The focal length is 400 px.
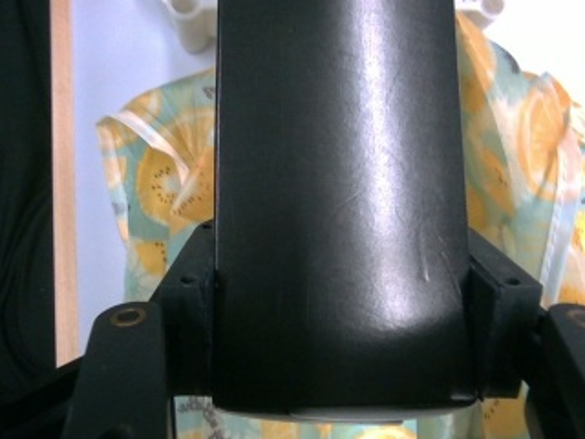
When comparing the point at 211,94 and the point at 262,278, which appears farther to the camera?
the point at 211,94

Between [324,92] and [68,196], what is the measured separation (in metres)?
0.182

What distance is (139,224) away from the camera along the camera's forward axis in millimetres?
196

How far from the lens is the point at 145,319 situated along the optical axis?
67mm

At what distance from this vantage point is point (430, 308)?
7.9 centimetres

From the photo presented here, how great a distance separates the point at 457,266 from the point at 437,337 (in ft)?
0.049

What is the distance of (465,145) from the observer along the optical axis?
6.92 inches

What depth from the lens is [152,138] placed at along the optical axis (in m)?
0.184

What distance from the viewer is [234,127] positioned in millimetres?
85

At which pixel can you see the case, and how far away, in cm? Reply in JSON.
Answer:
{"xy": [339, 203], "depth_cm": 8.1}

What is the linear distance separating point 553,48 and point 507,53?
0.136 m

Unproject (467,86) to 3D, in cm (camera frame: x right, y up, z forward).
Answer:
(7.1, 5.4, 16.1)

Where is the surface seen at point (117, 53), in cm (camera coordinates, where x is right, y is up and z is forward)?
(-9.7, 9.2, 22.1)

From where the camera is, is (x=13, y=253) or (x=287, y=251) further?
(x=13, y=253)

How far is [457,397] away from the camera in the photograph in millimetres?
77

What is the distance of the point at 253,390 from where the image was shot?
0.079 meters

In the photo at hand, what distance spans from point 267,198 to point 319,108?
22 millimetres

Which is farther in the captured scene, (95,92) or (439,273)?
(95,92)
